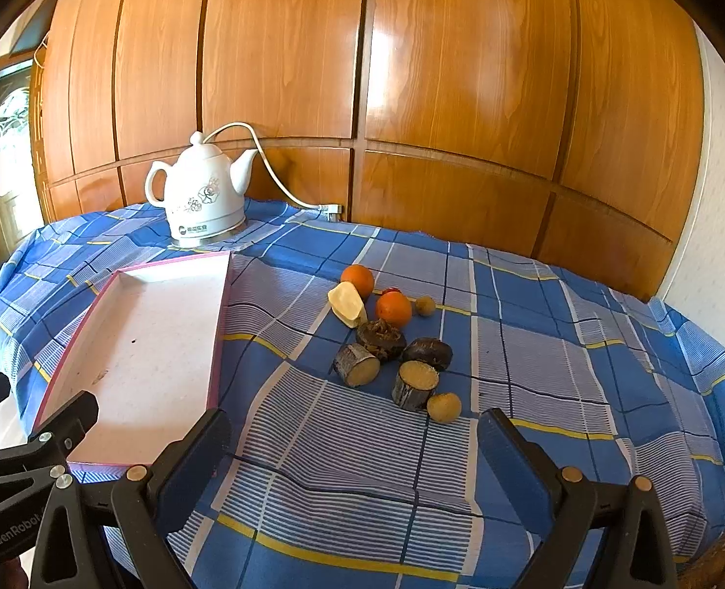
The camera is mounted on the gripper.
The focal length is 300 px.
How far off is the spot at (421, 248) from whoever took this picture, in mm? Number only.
500
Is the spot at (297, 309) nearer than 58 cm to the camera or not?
Yes.
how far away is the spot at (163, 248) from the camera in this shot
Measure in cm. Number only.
44.8
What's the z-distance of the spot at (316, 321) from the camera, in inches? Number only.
12.6
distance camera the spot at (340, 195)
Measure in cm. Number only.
57.7
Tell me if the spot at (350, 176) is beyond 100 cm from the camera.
No.
